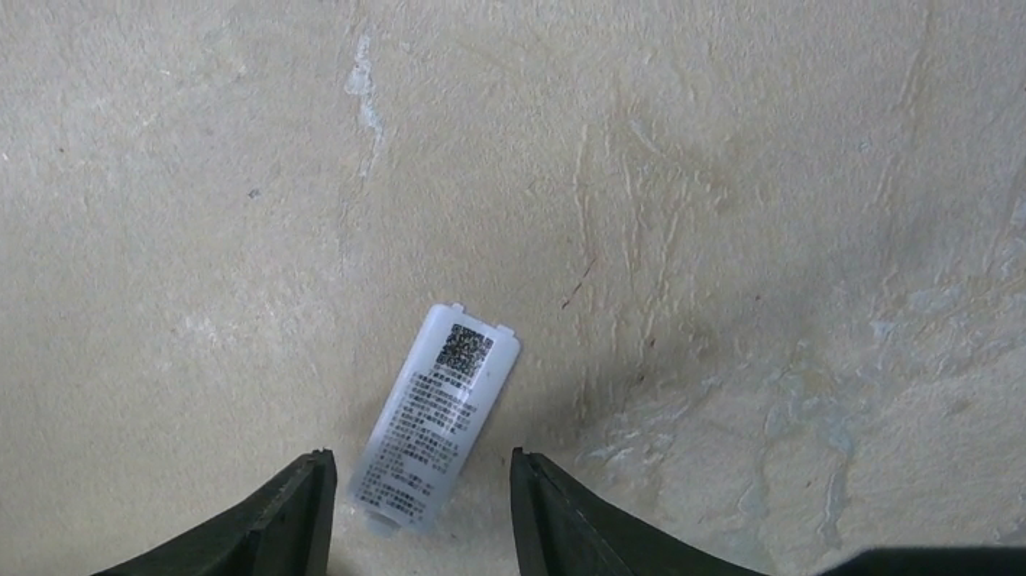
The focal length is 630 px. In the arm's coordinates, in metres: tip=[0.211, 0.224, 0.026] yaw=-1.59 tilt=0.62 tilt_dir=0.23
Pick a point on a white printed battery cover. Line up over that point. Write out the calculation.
White printed battery cover: at (463, 350)
Where the gripper would land: (429, 453)
Error right in the picture ≈ 0.008 m
Error up in the picture ≈ 0.025 m
Picture right, in the arm's axes = (cos(yaw), sin(yaw)) = (cos(-1.59), sin(-1.59)) = (-0.019, -1.000)
Picture up, in the arm's axes = (-sin(yaw), cos(yaw)) = (1.000, -0.019)
Move = error right · picture right + error up · picture up = 0.008 · (-0.019, -1.000) + 0.025 · (1.000, -0.019) = (0.025, -0.008) m
New position = tip + move = (0.211, 0.224) + (0.025, -0.008) = (0.236, 0.216) m
Length of the move = √(0.025² + (-0.008)²) = 0.026 m
Lined up already (within 0.02 m)? 0.026 ≥ 0.02, so no
